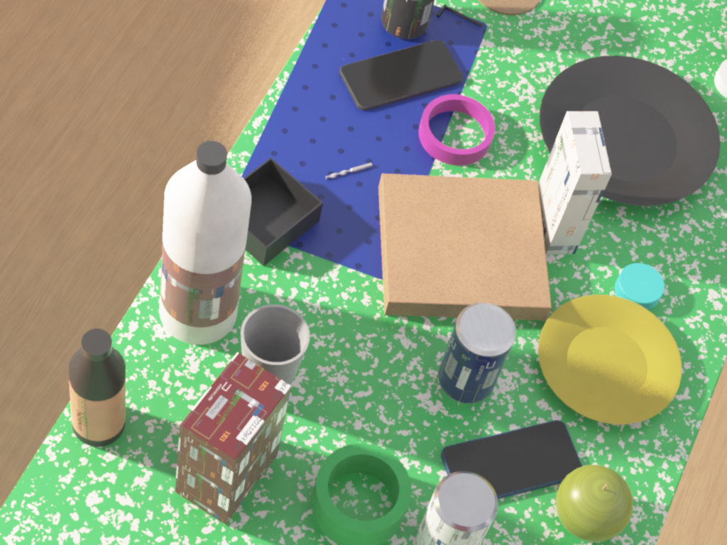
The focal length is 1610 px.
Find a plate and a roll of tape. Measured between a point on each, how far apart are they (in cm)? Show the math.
Plate: at (639, 126), depth ≈ 205.1 cm
Roll of tape: at (372, 466), depth ≈ 173.6 cm
Gap across the image ≈ 52.3 cm
Depth gap = 205.1 - 173.6 = 31.5 cm
Straight-line distance = sqrt(gap across the image^2 + depth gap^2) = sqrt(52.3^2 + 31.5^2) = 61.1 cm
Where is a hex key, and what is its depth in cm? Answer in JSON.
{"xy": [458, 14], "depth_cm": 210.9}
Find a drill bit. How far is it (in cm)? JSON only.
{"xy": [351, 169], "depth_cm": 195.7}
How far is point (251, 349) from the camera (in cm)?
176.4
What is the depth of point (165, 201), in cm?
162.6
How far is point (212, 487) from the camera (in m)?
1.65
